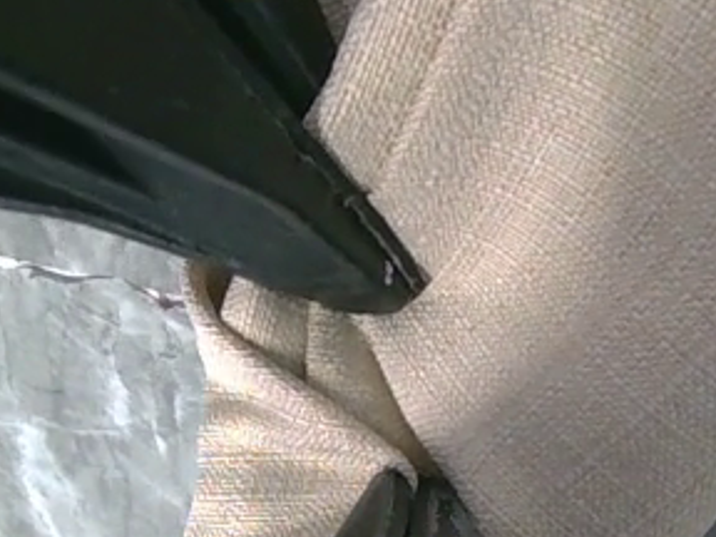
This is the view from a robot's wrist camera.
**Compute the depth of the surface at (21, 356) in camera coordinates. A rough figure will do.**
Around 20 centimeters.

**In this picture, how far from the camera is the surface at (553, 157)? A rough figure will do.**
Around 12 centimeters.

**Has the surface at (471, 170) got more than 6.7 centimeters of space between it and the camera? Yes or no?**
Yes.

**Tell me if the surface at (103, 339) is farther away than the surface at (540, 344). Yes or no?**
Yes.

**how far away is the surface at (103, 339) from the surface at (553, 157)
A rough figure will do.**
Around 10 centimeters.

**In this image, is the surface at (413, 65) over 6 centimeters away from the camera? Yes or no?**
Yes.

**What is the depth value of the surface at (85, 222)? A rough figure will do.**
Around 13 centimeters.

